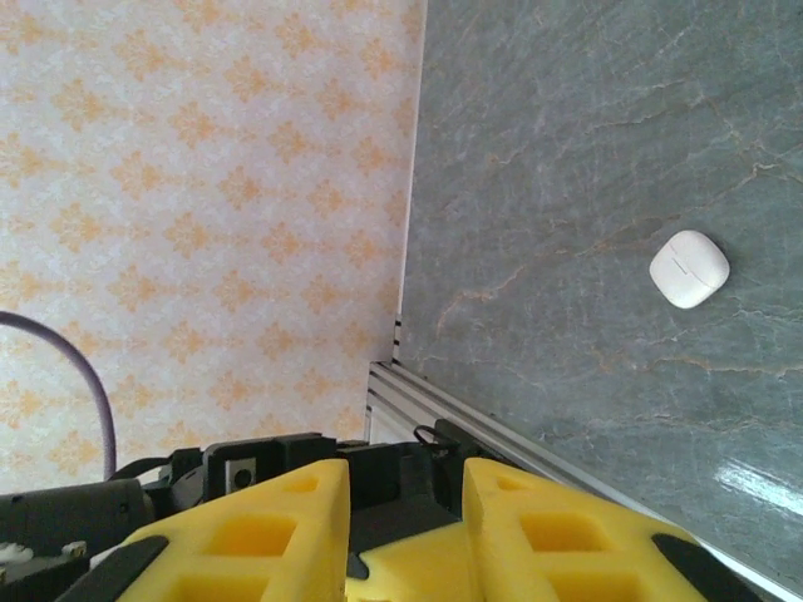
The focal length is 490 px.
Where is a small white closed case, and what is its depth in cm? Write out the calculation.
Location: (689, 269)
Edge pixels: (663, 295), (714, 244)
Span in the image = sqrt((714 - 663)^2 + (295 - 244)^2) = 72 px
Real span ≈ 4.6 cm
Distance from the camera = focal length * real span / span in the image = 490 * 4.6 / 72 = 31.3 cm
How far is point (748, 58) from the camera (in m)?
0.308
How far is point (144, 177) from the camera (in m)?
0.608
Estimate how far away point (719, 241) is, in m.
0.322
